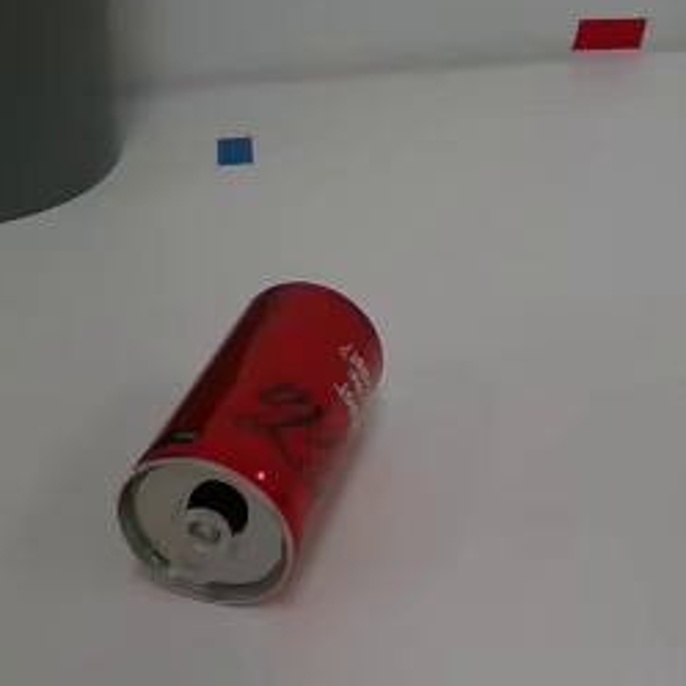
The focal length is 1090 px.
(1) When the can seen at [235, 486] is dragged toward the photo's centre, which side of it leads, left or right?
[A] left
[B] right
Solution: B
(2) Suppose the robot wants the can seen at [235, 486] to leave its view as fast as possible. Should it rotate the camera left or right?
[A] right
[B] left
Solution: A
